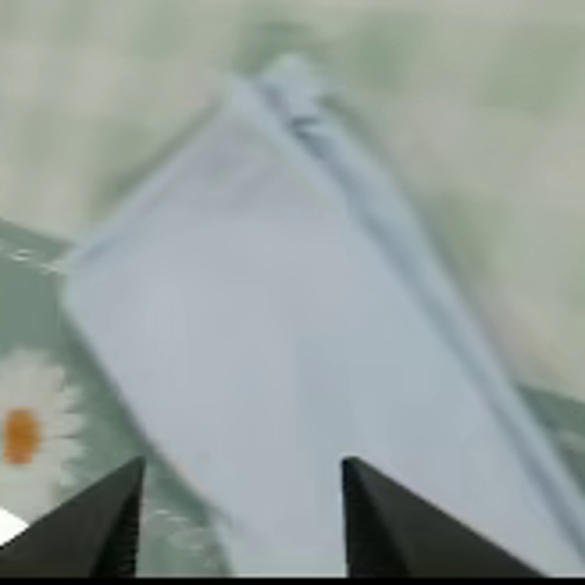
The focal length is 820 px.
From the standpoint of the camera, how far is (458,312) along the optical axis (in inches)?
15.83

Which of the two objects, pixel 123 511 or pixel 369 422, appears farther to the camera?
pixel 369 422

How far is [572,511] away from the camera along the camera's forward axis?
37.6cm

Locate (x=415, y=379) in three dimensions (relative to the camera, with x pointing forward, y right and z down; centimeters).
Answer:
(41.1, 6.1, 4.4)

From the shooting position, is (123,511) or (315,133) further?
(315,133)

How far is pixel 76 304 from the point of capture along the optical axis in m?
0.523

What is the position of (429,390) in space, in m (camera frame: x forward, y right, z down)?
(0.407, 0.068, 0.049)

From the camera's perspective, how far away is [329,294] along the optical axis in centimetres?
43.1

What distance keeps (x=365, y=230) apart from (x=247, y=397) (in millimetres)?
116

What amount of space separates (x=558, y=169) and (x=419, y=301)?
0.088 meters

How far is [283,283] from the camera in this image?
44.4 cm

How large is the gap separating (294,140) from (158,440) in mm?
197

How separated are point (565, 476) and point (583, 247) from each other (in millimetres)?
103

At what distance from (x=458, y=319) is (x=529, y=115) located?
0.323ft

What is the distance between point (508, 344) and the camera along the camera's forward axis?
15.37 inches

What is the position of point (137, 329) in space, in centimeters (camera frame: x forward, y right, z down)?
(49.5, -9.5, 2.3)

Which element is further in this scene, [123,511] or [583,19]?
[583,19]

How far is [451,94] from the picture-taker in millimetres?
396

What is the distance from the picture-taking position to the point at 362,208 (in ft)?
1.390

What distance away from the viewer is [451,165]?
402 mm

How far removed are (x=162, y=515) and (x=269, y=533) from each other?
8.3cm
